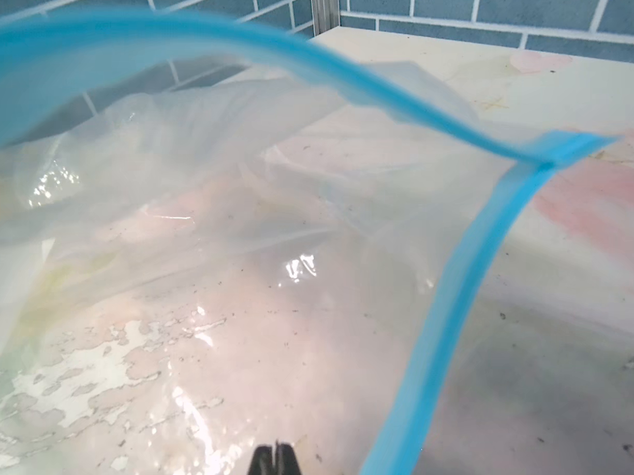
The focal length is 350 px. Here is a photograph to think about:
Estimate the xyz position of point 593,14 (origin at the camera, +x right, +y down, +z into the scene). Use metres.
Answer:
(0.260, -0.199, 0.393)

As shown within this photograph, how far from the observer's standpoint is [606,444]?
0.143 meters

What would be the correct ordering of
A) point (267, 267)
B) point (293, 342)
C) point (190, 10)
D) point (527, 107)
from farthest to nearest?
point (190, 10) → point (527, 107) → point (267, 267) → point (293, 342)

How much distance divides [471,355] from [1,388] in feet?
0.850

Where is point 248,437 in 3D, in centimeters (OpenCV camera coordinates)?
(-3.2, 8.5, 15.1)

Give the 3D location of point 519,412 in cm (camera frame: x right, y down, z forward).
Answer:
(8.2, 6.8, 15.3)

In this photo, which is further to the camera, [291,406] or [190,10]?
[190,10]

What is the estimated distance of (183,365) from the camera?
180 mm

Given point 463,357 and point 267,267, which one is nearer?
point 463,357

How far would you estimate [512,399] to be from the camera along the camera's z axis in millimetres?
157

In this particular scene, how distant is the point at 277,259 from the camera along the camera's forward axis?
23.1 cm

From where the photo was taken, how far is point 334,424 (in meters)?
0.153

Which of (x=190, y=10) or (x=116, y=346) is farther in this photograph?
(x=190, y=10)

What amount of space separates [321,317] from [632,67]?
358 millimetres

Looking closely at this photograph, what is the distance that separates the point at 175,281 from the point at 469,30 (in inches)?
18.33

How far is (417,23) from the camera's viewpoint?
0.530 meters

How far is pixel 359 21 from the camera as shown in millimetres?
601

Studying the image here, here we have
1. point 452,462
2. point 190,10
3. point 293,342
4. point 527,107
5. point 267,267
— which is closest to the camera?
point 452,462

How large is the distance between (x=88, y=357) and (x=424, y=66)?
0.426 meters

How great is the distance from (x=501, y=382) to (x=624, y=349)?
5.5cm

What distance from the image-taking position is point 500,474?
0.449ft

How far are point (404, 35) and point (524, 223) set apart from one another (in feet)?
1.223

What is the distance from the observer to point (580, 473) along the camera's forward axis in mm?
136
